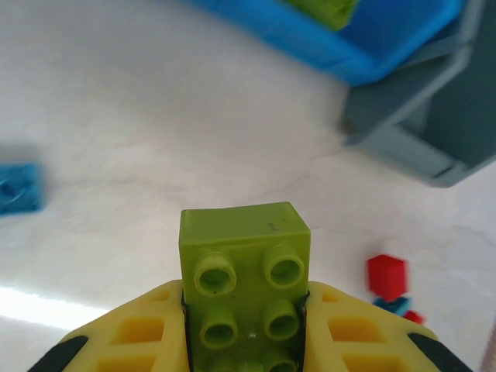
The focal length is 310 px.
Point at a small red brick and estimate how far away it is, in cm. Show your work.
Position in the image: (386, 270)
Opposite edges: (386, 255), (387, 301)
Span in pixels = √((387 − 386)² + (301 − 255)²) = 46 px
Physical span ≈ 5.2 cm
Distance from the camera = focal length × physical span ÷ span in pixels = 310 × 5.2 ÷ 46 = 35.0 cm
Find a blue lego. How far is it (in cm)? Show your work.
Position in the image: (21, 197)
Opposite edges: (19, 164), (21, 212)
Span in pixels = √((21 − 19)² + (212 − 164)²) = 48 px
Physical span ≈ 2.9 cm
Distance from the camera = focal length × physical span ÷ span in pixels = 310 × 2.9 ÷ 48 = 18.7 cm
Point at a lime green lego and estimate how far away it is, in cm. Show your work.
Position in the image: (245, 255)
Opposite edges: (183, 287), (307, 287)
Span in pixels = 307 − 183 = 124 px
Physical span ≈ 3.1 cm
Distance from the camera = focal length × physical span ÷ span in pixels = 310 × 3.1 ÷ 124 = 7.8 cm
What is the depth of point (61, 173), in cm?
21.2
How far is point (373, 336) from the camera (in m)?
0.062
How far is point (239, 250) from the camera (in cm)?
7.1
